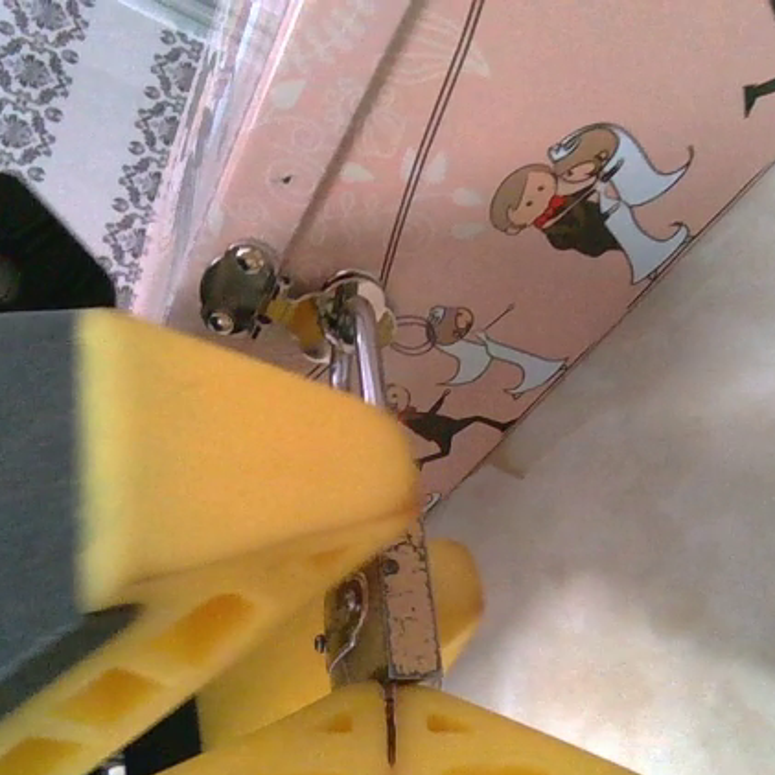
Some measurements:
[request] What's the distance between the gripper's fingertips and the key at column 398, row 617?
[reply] 13 mm
